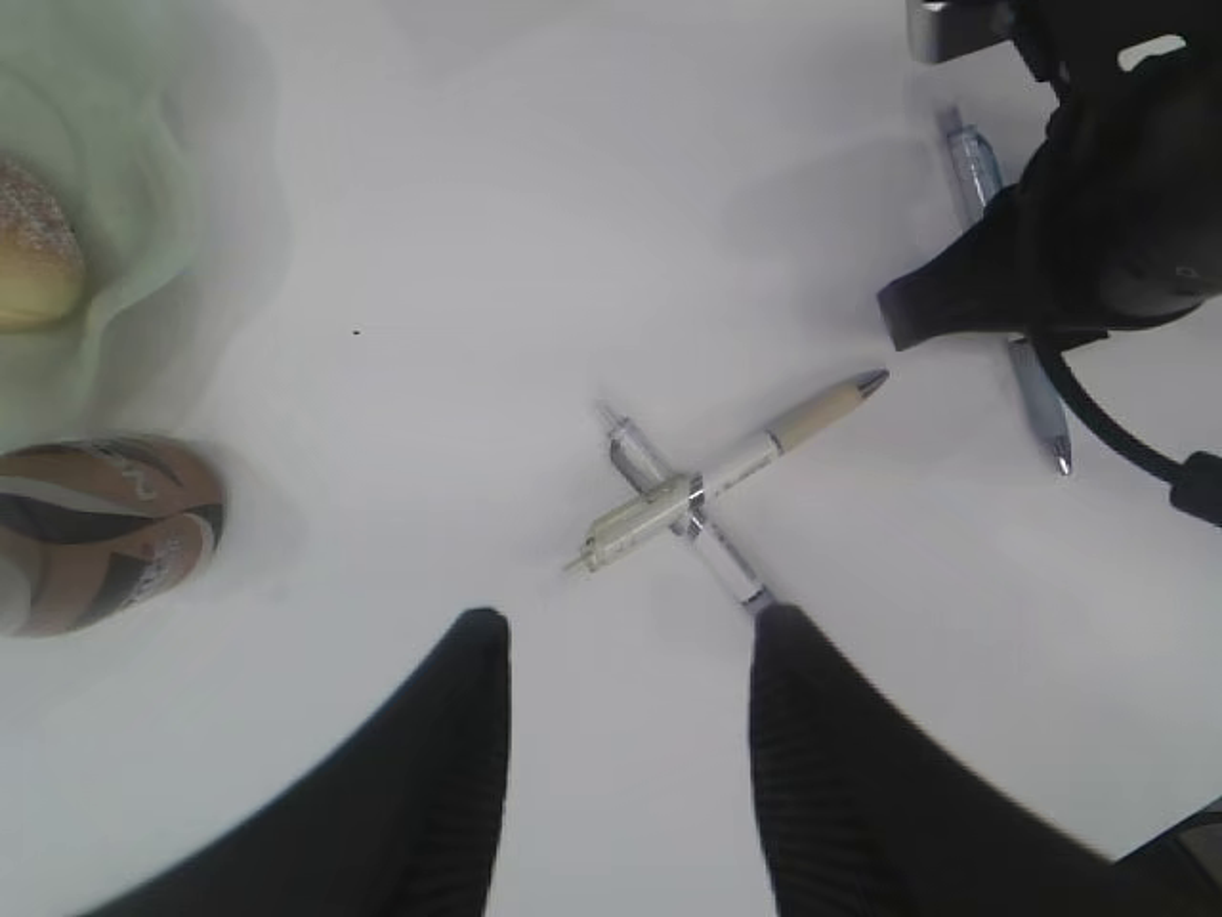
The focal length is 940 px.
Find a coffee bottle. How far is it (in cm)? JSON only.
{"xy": [107, 520], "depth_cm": 27.1}
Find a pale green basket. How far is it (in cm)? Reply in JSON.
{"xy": [86, 65], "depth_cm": 34.3}
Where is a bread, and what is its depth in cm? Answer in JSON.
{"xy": [41, 253], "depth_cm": 31.1}
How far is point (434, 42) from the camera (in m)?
0.358
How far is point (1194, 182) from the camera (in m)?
0.212
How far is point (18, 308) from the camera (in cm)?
31.2
